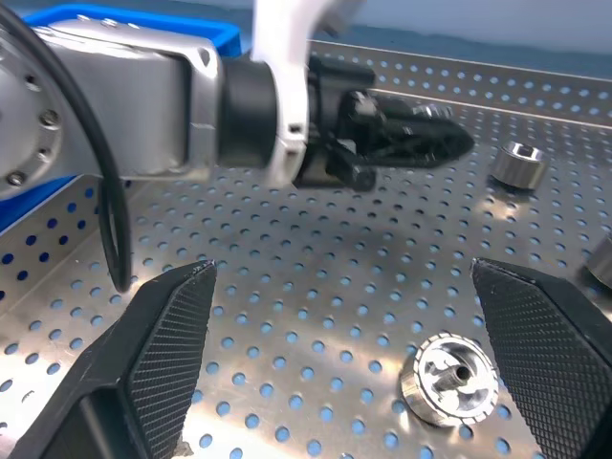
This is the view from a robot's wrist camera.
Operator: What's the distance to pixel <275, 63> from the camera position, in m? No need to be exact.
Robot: About 0.16 metres
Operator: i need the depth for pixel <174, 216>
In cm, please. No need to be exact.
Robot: About 28 centimetres
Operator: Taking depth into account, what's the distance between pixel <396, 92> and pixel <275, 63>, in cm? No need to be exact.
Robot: About 29 centimetres
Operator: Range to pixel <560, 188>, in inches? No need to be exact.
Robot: About 12 inches
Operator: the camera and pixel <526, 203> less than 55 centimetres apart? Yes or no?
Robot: Yes
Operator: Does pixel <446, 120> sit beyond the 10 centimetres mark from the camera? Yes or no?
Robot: Yes
